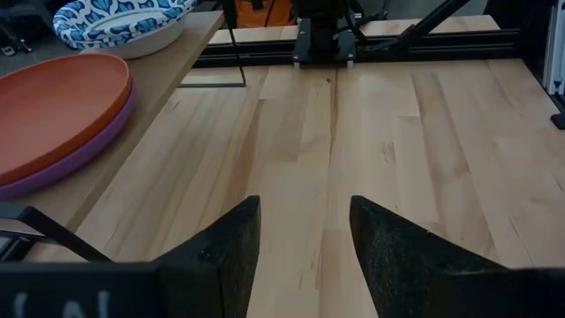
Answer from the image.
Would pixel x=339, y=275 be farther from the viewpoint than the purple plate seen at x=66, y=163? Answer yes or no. yes
